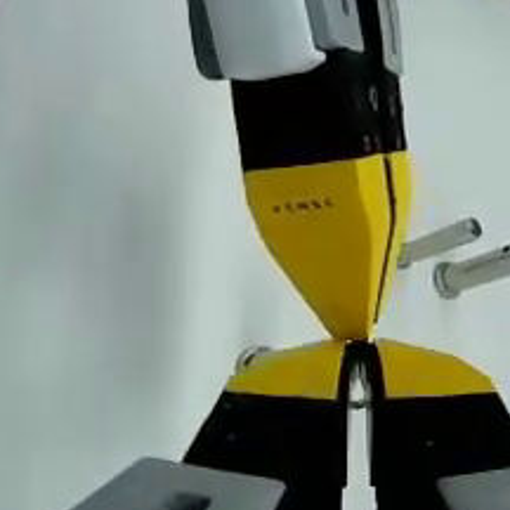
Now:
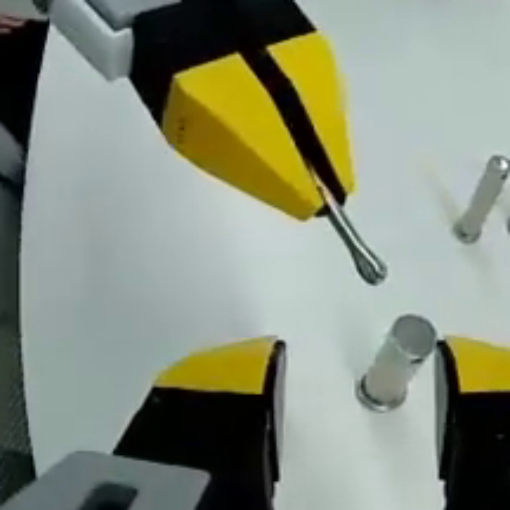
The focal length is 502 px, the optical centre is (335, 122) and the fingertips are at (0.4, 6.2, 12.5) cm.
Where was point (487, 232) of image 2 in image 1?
[415, 266]
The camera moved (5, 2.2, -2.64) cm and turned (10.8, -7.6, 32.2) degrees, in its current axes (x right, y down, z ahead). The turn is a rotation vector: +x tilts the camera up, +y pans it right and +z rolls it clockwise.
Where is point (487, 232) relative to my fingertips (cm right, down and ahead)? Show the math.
In image 1: (415, 266)
Lens distortion: small
Without the rotation = (415, 266) rotated by (-10.8, 7.6, -32.2) degrees = (590, 285)
Parallax in x = 590 - 487 = 103 px
Pixels from centre = 590 - 335 = 255 px
Depth = (focal length * move right - pixels from centre * move ahead) / parallax = (502 * 5 - 255 * (-2.64)) / 103 = (2510 - (-673.2)) / 103 = 3183.2 / 103 = 30.9 cm
Right of the camera ~ 9.8 cm
Down from the camera ~ 7.1 cm
From the fingertips = (right, down, depth) - fingertips = (9.8, 7.1, 30.9) - (0.4, 6.2, 12.5) = (9.4, 0.9, 18.4) cm
Between the fingers? no
